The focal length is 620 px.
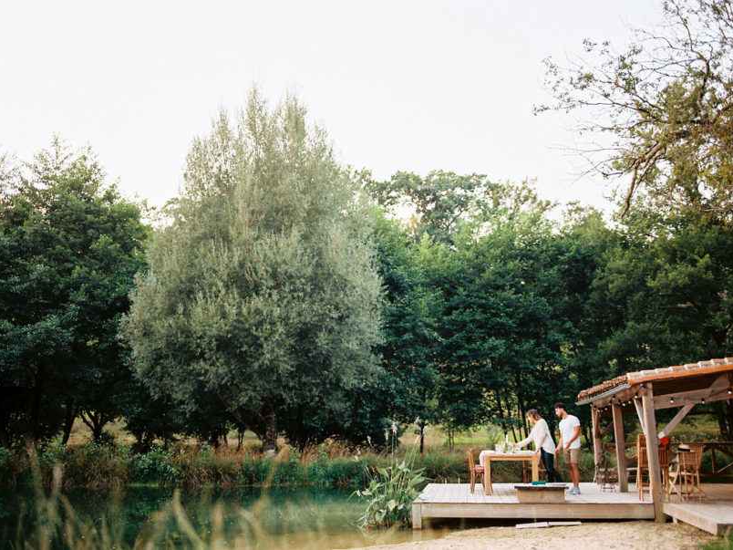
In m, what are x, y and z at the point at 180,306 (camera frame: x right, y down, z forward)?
(-5.65, 0.97, 18.92)

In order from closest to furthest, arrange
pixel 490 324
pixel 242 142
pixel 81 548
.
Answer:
pixel 81 548 → pixel 242 142 → pixel 490 324

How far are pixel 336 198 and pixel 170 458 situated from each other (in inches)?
403

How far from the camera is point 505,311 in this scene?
2639cm

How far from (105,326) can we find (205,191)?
5990mm

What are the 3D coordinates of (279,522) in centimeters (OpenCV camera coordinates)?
(-159, 451, 1134)

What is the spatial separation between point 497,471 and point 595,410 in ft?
15.7

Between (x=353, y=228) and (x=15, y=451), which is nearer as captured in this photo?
(x=15, y=451)

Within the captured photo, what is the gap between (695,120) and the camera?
12.1 meters

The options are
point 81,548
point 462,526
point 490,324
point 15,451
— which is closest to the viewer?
point 81,548

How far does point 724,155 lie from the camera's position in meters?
11.7

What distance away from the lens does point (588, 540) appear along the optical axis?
8.44 m

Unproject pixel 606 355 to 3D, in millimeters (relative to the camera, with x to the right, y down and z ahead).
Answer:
(9155, 3056, 23688)

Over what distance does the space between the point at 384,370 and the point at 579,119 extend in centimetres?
1215

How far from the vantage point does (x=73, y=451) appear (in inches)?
682

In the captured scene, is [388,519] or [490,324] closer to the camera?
[388,519]

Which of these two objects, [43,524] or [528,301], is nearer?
[43,524]

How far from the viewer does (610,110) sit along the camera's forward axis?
43.9 feet

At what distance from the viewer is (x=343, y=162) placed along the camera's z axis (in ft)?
75.9

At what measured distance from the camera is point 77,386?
2197 centimetres

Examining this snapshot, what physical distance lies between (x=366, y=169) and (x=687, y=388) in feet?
103

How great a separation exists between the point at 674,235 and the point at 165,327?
725 inches

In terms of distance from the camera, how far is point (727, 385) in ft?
32.6
